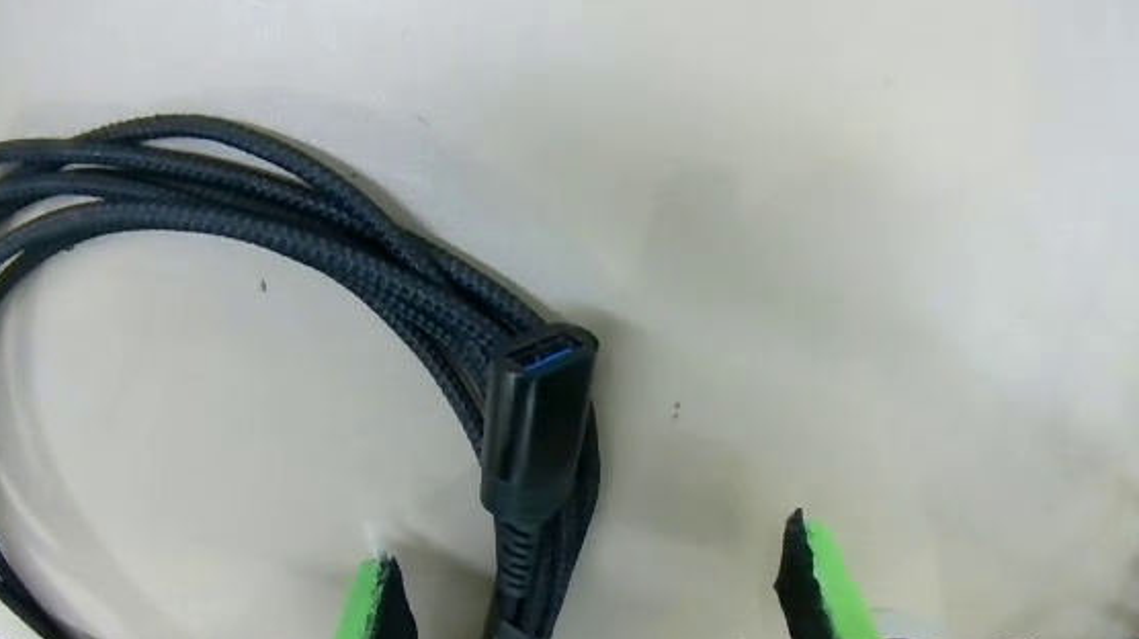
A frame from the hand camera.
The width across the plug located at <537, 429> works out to 1.7 centimeters.
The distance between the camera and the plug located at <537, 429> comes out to 11.9 centimeters.
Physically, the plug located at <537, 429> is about 3.7 centimeters in length.
